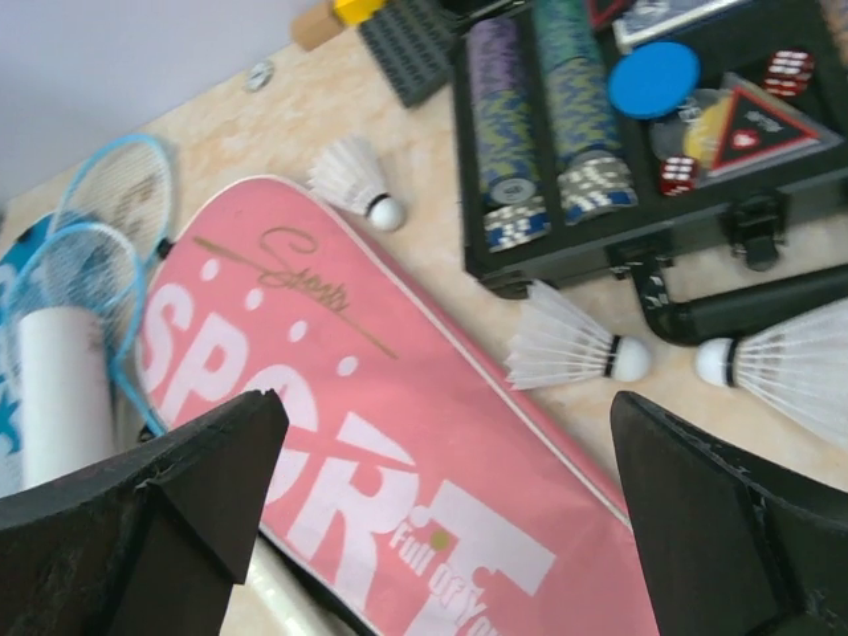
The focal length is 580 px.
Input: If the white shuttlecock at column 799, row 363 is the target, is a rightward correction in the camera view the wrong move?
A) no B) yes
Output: A) no
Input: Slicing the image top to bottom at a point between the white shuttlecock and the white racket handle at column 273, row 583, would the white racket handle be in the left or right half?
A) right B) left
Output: B) left
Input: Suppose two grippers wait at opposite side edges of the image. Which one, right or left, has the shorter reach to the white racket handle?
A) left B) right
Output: A) left
